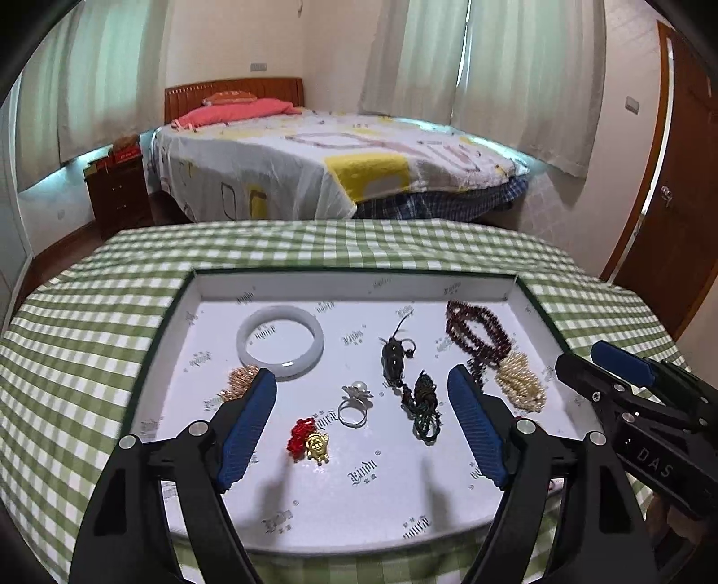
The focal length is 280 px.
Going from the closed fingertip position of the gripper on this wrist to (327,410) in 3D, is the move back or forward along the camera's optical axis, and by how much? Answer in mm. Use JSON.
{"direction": "forward", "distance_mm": 40}

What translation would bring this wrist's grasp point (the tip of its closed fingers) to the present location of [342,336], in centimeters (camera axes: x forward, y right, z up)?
(9.1, -1.6, 0.6)

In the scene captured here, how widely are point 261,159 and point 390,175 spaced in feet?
0.92

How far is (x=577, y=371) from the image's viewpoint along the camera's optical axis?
11.5 centimetres

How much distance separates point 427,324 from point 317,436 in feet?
0.46

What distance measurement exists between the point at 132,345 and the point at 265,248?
0.19 meters

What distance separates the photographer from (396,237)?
39.5 cm

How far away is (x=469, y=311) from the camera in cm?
24.8

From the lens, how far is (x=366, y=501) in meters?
0.13

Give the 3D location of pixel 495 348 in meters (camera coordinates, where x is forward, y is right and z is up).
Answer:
(0.220, 0.116, -0.042)

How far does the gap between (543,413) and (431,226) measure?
0.34 m

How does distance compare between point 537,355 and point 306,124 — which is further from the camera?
point 306,124

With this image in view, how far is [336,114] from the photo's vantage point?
180.1 centimetres

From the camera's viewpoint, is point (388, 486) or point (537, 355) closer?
point (388, 486)

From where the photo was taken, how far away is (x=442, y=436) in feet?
0.53

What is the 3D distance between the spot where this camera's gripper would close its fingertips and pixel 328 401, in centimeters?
6.1

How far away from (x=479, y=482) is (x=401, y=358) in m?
0.10

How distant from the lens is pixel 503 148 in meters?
1.30

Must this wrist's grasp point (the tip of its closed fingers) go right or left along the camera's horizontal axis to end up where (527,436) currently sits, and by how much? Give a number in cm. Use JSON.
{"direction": "right", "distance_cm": 5.0}

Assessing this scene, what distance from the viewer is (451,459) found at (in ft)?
0.49

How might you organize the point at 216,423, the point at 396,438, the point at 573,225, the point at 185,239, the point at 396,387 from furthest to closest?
the point at 573,225
the point at 185,239
the point at 396,387
the point at 396,438
the point at 216,423

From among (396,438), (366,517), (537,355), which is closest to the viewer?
(366,517)

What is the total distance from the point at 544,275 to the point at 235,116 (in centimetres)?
195.2

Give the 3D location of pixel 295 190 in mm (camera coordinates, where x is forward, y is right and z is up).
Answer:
(475, -127, 205)

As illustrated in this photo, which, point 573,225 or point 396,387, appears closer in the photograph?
point 396,387

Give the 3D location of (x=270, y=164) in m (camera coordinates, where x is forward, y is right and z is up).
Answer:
(0.497, -0.191, 0.282)

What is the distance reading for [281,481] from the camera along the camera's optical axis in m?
0.13
